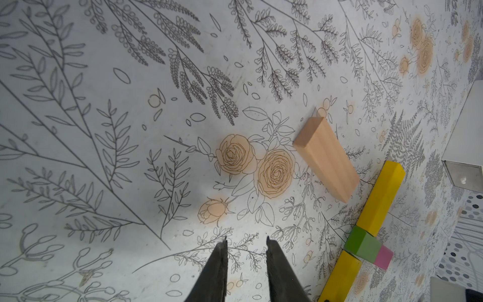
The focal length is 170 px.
Can I get the width of the tan wood block? Answer: 0.035 meters.
Depth reading at the tan wood block? Answer: 0.145 meters.
